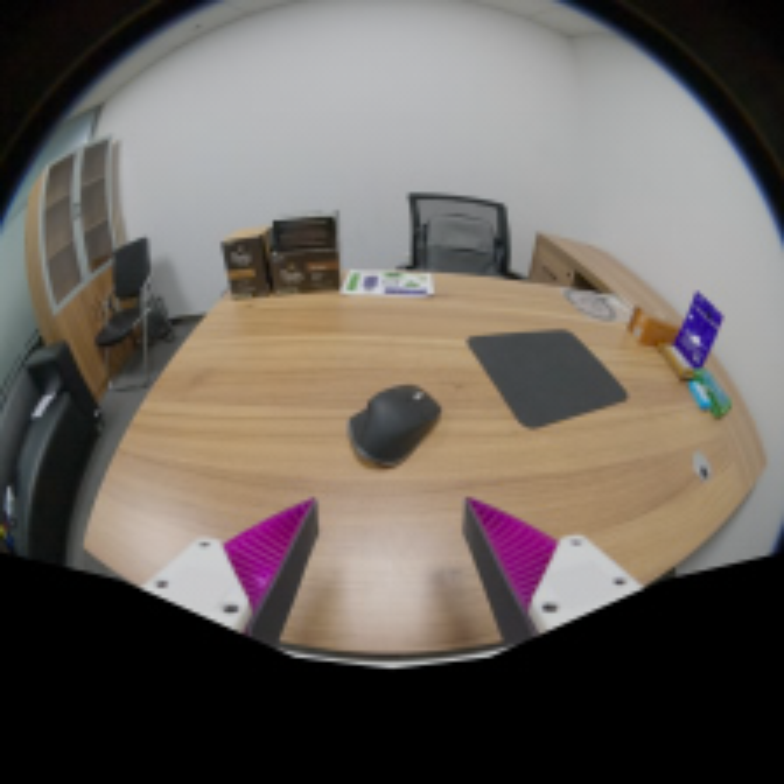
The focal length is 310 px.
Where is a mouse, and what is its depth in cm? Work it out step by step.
Position in the image: (397, 421)
Opposite edges: (371, 403), (416, 447)
Size in pixels = √((416 − 371)² + (447 − 403)²) = 63 px
True size ≈ 6.9 cm
Distance = focal length × true size / size in pixels = 310 × 6.9 / 63 = 34.0 cm
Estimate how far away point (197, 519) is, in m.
0.26
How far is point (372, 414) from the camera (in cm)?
32.7
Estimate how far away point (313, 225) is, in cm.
53.3
